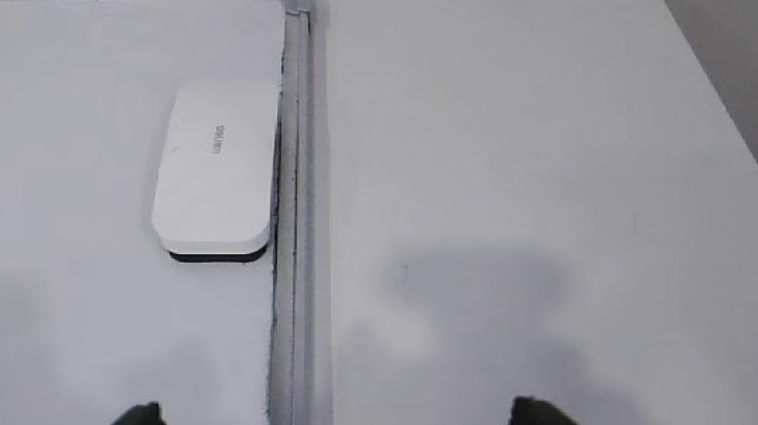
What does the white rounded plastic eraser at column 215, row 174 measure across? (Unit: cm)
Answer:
6.1 centimeters
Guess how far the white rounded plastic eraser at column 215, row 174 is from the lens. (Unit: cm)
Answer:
37.0 centimeters
